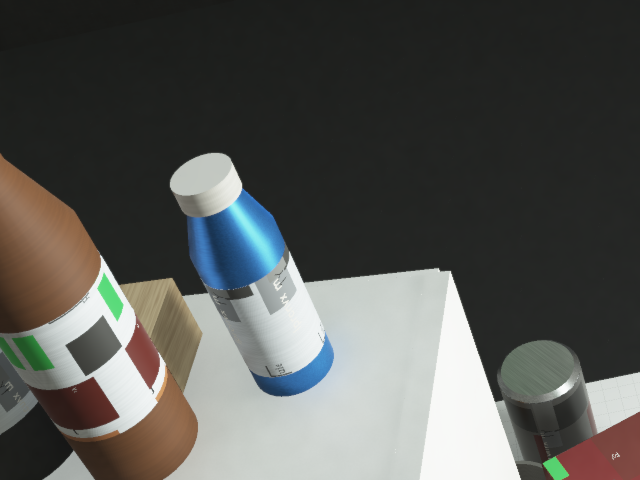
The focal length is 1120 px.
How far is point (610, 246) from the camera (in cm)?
216.0
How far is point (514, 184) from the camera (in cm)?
239.5
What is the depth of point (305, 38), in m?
3.186
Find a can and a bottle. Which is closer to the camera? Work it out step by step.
Can: pixel (546, 399), depth: about 86.3 cm
Bottle: pixel (251, 278), depth: about 51.7 cm
Depths: 51.7 < 86.3
Closer: bottle
